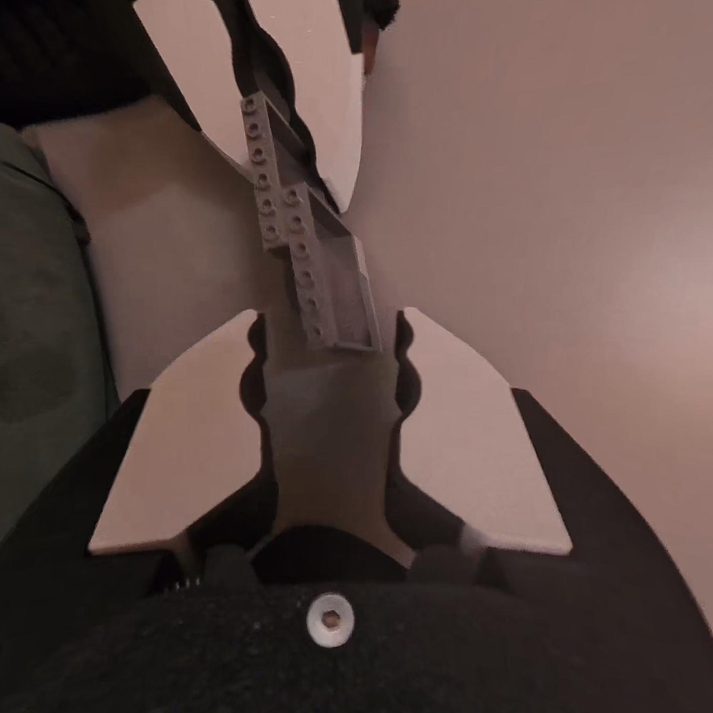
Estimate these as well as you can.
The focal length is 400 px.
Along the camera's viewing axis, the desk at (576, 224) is 0.162 m out.
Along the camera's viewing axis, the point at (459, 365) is 0.102 m out.
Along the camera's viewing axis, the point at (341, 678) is 0.046 m out.
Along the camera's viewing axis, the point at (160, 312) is 0.210 m out.
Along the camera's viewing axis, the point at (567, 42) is 0.161 m out.
